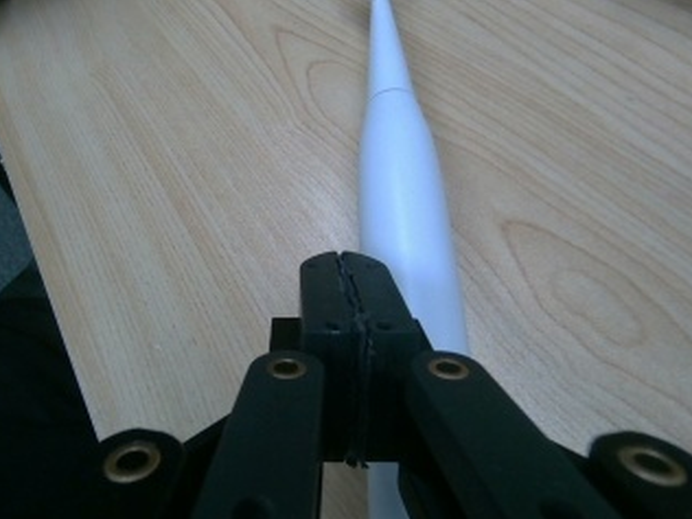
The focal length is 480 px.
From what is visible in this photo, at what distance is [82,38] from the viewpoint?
0.219m

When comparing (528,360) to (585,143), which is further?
(585,143)

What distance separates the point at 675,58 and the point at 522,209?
7.5 cm

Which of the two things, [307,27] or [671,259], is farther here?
[307,27]

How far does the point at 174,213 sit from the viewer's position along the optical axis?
0.162 metres

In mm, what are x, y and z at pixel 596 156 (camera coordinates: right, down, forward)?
(74, -31, 149)

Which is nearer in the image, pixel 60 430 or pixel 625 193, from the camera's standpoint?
pixel 625 193

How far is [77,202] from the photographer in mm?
170

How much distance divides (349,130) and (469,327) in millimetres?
81

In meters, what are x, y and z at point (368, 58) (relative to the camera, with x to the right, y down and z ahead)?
(0.008, -0.074, 0.177)

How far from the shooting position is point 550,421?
0.117 metres

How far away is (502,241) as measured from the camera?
5.53 inches

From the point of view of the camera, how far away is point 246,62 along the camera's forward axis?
193mm

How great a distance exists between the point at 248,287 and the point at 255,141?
0.059m

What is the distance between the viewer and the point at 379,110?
0.155 metres

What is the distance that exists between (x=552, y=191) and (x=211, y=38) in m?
0.154

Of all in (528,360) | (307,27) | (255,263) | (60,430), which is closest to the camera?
(528,360)

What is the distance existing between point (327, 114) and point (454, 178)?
0.053 meters

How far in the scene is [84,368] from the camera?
0.455ft

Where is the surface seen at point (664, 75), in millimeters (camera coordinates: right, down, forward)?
(100, -58, 160)

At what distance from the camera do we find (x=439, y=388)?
0.223ft

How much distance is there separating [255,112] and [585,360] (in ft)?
0.445

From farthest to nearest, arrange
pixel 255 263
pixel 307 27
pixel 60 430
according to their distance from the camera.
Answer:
pixel 307 27 > pixel 60 430 > pixel 255 263
